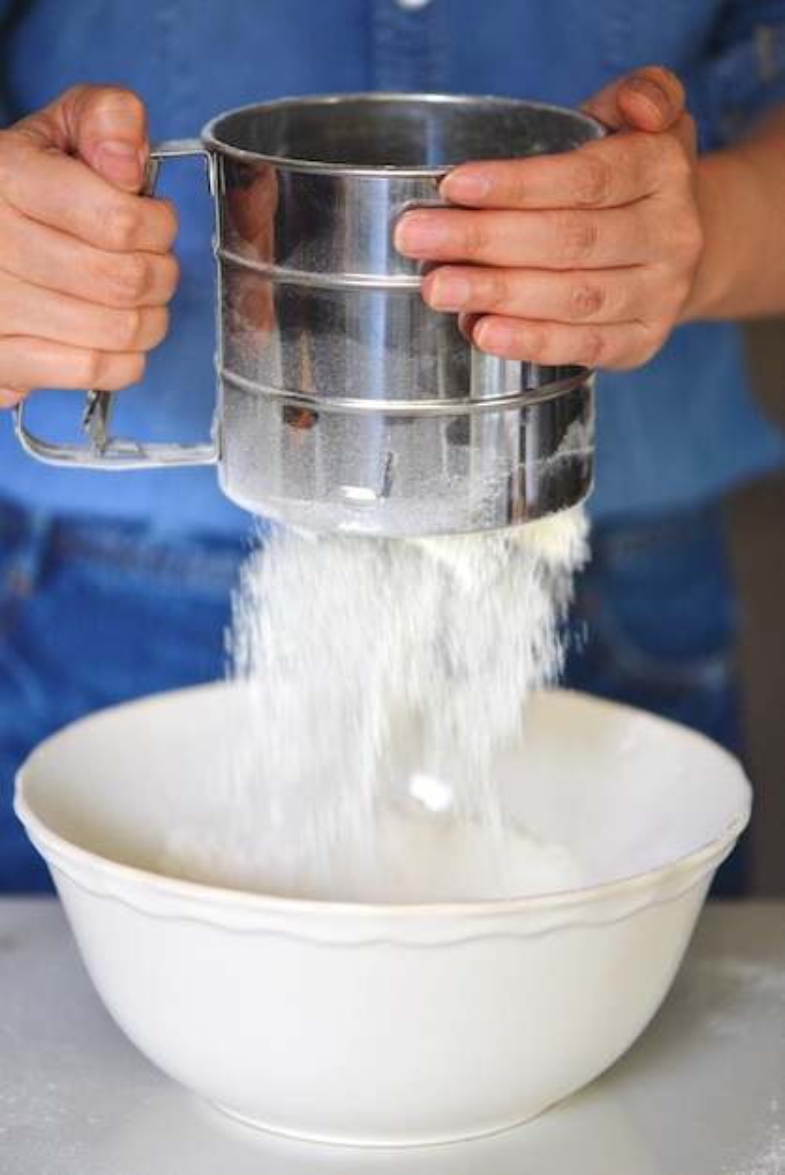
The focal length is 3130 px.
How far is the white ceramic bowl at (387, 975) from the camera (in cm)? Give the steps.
Opposite edges: (13, 805), (748, 824)
True size ≈ 21.9 cm
Size in the image = √((748 - 13)² + (824 - 805)²) = 735 px
Depth = focal length · true size / size in the image = 3130 · 21.9 / 735 = 93.3 cm
